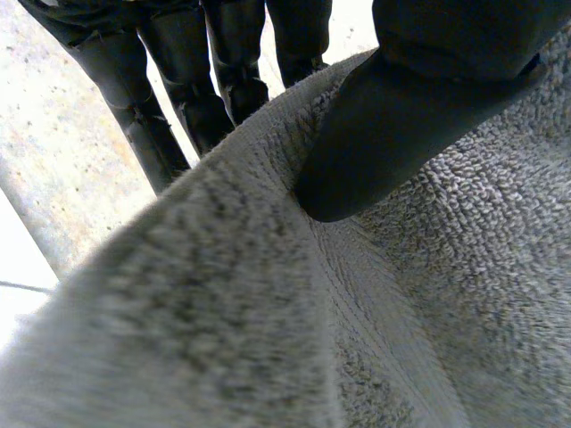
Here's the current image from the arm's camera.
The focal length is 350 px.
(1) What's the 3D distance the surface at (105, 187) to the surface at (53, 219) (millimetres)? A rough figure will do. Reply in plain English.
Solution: 132 mm
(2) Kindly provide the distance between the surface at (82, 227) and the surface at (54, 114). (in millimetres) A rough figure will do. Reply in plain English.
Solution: Estimated: 224 mm.
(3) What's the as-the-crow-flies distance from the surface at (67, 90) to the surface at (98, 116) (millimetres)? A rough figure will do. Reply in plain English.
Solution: I'd say 77 mm.
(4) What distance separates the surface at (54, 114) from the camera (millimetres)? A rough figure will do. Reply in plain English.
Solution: About 669 mm.
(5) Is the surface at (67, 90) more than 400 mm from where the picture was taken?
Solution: Yes.
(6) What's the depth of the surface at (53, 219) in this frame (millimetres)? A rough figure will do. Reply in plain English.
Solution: Estimated at 696 mm.
